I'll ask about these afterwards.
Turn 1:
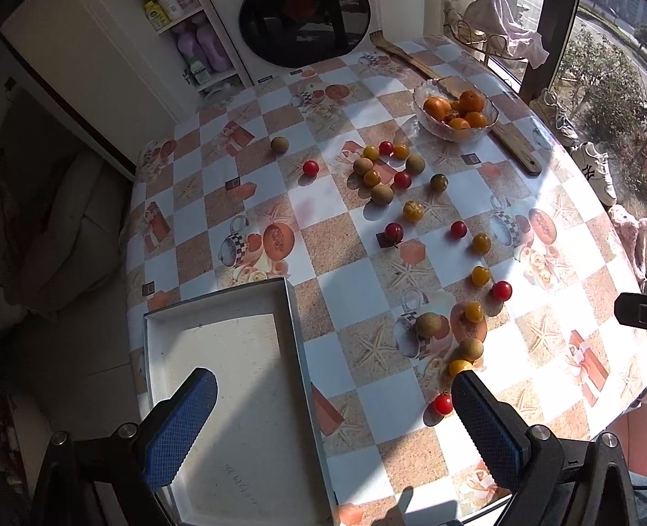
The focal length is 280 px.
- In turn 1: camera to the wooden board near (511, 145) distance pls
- It's about 32.7cm away.
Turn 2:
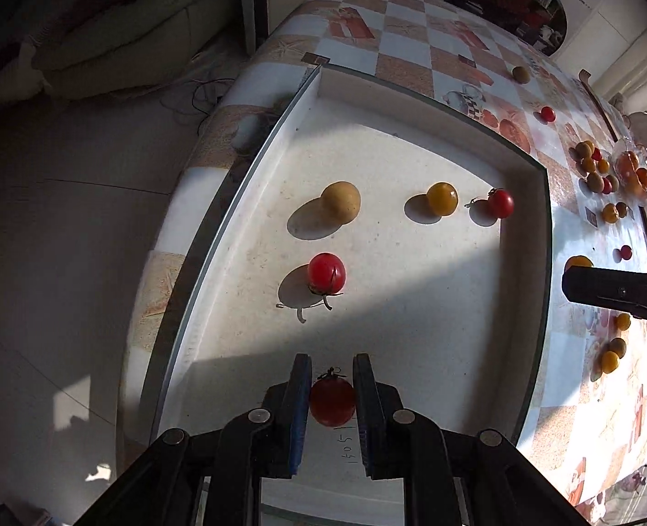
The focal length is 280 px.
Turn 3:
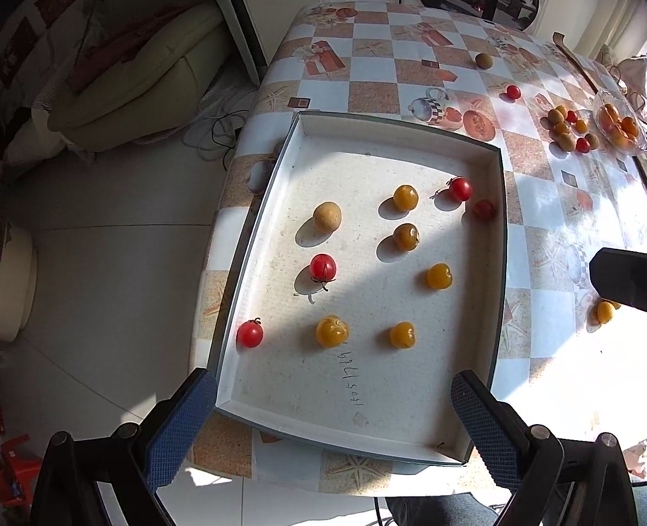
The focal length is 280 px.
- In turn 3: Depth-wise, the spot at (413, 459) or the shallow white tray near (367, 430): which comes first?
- The spot at (413, 459) is closest.
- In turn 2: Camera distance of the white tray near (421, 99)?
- Its depth is about 18.6cm.
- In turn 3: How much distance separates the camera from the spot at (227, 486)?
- Maybe 69.4cm.
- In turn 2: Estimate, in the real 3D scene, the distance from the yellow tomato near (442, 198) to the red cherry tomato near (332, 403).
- About 14.3cm apart.
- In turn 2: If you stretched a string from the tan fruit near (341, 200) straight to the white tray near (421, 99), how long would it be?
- approx 11.7cm
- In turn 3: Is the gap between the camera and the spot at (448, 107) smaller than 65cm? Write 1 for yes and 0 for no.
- 1
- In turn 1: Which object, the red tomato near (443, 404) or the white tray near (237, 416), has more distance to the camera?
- The white tray is the more distant one.
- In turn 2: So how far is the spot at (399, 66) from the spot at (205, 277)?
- Roughly 27.9cm in a straight line.
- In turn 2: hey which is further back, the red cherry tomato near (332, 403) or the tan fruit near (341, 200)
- The tan fruit, it's more distant.
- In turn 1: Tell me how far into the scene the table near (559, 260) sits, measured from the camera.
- Estimated at 26.6cm.
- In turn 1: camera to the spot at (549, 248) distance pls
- Its depth is about 27.5cm.
